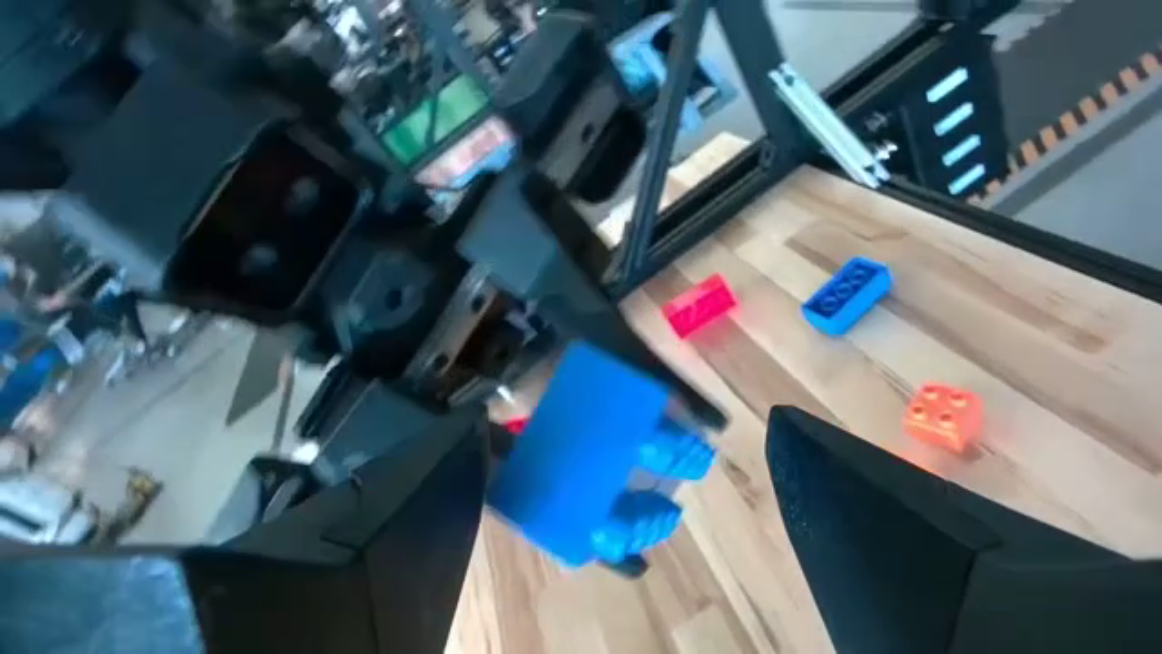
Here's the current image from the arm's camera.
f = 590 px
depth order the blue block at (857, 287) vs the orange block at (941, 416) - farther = the blue block
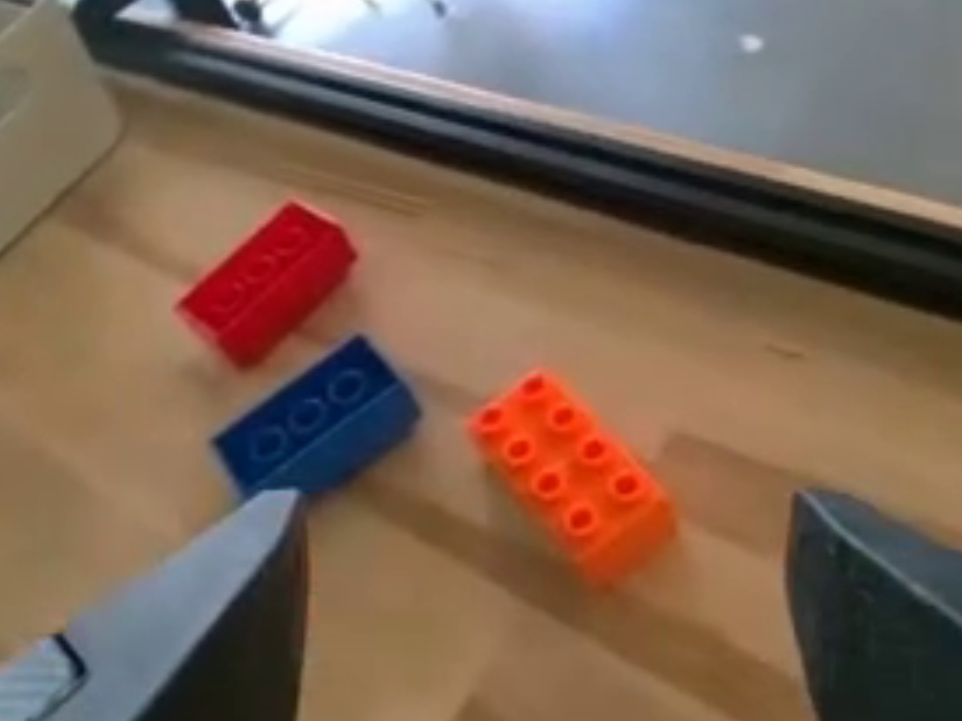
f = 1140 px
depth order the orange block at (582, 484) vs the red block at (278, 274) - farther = the red block
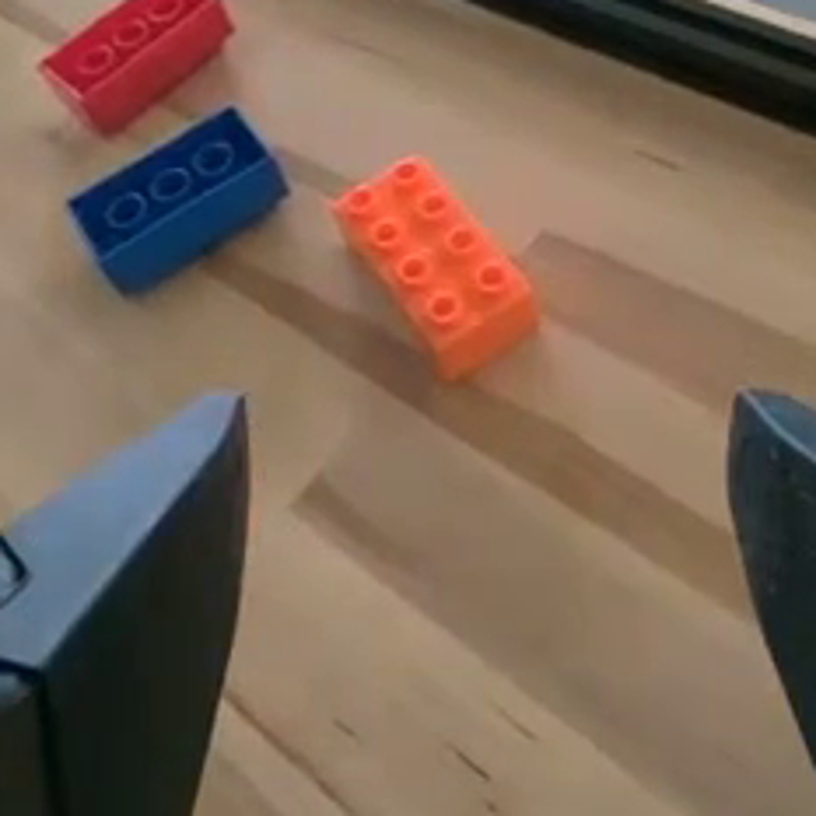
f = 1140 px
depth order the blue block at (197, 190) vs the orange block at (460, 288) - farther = the blue block
